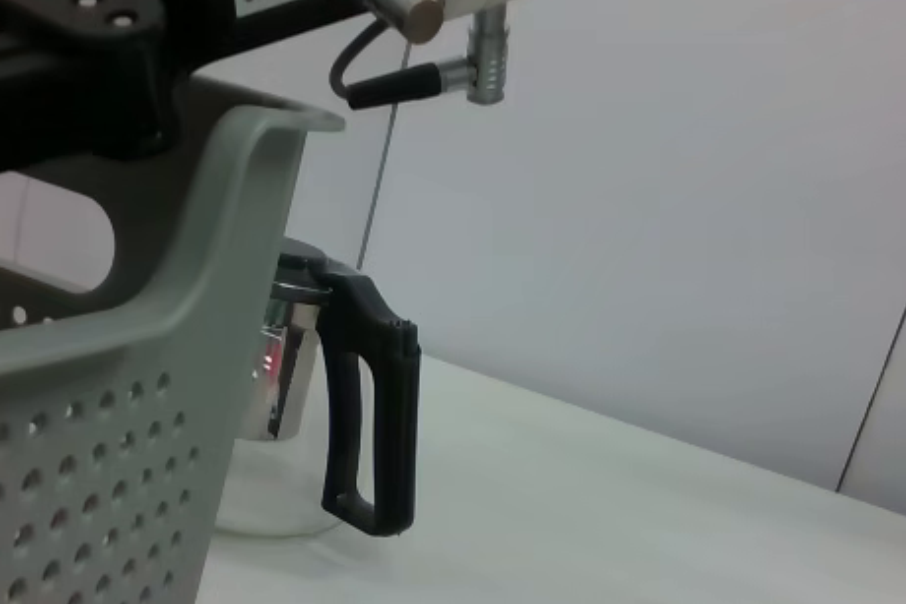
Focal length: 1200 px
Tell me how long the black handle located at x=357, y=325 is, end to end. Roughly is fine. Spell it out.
eleven centimetres
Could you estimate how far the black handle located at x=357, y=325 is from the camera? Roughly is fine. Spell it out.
forty-eight centimetres
